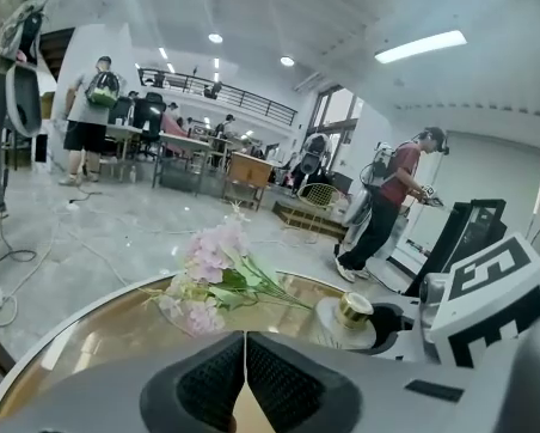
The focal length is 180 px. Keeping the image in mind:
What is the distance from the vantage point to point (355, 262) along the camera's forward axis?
168.9cm

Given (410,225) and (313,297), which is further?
(410,225)

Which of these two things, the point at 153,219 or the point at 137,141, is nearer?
the point at 153,219

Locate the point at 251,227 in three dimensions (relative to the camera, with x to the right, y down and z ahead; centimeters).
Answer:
(-20.1, 12.3, 196.6)

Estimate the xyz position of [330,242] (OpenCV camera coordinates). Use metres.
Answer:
(0.889, 0.362, 2.603)

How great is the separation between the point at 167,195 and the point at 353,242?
2.884 m

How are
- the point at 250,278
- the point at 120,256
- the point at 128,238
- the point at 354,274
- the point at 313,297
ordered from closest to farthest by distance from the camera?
the point at 250,278, the point at 313,297, the point at 120,256, the point at 128,238, the point at 354,274

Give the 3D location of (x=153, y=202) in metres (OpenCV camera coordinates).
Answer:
(-1.227, -0.178, 1.686)

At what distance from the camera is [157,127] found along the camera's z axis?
98.76 inches

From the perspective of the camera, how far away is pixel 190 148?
90.50 inches

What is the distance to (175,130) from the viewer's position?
2587mm

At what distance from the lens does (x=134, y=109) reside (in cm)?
217.1

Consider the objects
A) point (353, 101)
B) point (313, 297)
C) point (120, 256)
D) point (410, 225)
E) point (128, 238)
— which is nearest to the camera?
point (313, 297)

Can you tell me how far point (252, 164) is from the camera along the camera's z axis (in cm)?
256.8

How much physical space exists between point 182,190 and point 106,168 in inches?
48.67

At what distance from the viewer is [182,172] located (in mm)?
2576

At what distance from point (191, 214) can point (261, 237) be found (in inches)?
29.23

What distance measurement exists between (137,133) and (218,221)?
1.978 m

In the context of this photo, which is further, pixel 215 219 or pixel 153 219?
pixel 215 219

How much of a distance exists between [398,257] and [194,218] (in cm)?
327.9

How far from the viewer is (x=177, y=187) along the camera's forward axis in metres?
2.588

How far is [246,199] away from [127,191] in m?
1.694

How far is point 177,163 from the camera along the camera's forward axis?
256.2 cm
